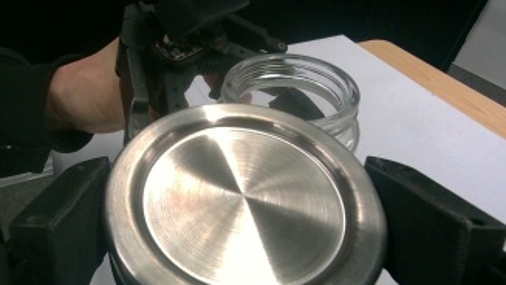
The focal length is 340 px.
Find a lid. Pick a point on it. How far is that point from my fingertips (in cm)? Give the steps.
Where the fingertips would meet: pixel (231, 177), depth: about 11.2 cm
Lid: pixel (242, 205), depth: about 8.0 cm
Ahead = object depth - fingertip depth = 8.0 - 11.2 = -3.2 cm
Right of the fingertips: about 0.0 cm
Down from the fingertips: about 0.5 cm
Distance = sqrt(ahead^2 + right^2 + down^2) = sqrt((-3.2)^2 + 0.0^2 + 0.5^2) = 3.2 cm
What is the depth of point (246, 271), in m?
0.069
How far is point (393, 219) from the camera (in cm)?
8.1
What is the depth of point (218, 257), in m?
0.071
